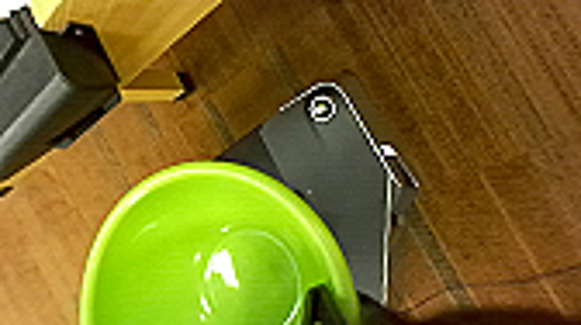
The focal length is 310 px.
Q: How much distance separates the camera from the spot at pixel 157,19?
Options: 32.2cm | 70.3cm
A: 32.2cm
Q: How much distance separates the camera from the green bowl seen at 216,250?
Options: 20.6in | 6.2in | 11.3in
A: 6.2in
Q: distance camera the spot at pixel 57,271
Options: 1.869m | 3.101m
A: 1.869m
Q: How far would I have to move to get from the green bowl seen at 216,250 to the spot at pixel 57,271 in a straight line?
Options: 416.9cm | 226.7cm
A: 226.7cm
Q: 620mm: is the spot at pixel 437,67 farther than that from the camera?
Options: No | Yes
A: Yes
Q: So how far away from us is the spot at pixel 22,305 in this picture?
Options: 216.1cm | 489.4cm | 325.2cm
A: 216.1cm
